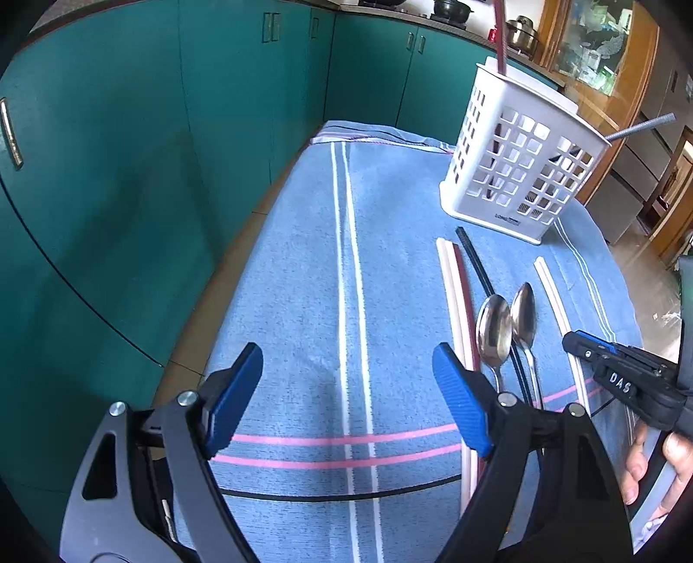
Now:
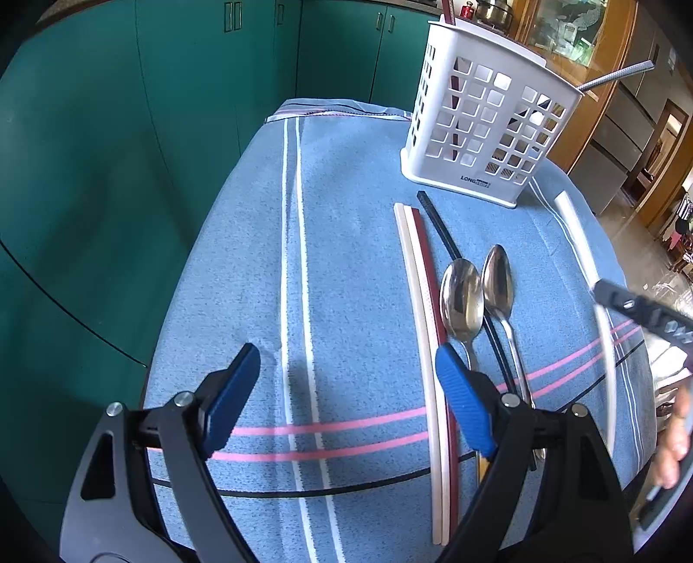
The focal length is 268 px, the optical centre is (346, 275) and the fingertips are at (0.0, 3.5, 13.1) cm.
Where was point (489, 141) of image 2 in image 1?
[523, 185]
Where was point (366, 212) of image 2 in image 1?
[412, 245]
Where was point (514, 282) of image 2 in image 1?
[536, 315]
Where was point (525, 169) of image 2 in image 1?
[552, 210]
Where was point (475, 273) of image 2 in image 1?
[508, 309]
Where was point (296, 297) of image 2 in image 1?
[354, 322]
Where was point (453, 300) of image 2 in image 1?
[488, 332]
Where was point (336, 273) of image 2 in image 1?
[389, 301]
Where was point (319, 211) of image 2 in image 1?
[370, 240]
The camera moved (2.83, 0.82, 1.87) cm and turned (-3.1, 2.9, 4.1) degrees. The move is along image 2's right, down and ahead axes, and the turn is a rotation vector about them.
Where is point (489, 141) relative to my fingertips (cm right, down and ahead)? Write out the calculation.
Match in image 1: (523, 185)
Lens distortion: too large to triangulate
Estimated depth ~ 19.3 cm
Right of the camera ~ 12.8 cm
Down from the camera ~ -12.0 cm
Offset = (right, down, depth) - fingertips = (12.8, -12.0, 19.3) - (0.0, 3.5, 13.1) = (12.8, -15.5, 6.2) cm
If I closed now, would that point be between the fingertips? no
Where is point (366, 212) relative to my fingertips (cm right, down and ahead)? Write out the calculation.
Match in image 1: (412, 245)
Lens distortion: too large to triangulate
Estimated depth ~ 21.1 cm
Right of the camera = (x - centre x) * depth / focal length = (366 - 346) * 21.1 / 268 = 1.6 cm
Down from the camera = (y - centre y) * depth / focal length = (212 - 275) * 21.1 / 268 = -5.0 cm
Offset = (right, down, depth) - fingertips = (1.6, -5.0, 21.1) - (0.0, 3.5, 13.1) = (1.6, -8.5, 8.0) cm
If I closed now, would that point be between the fingertips? no
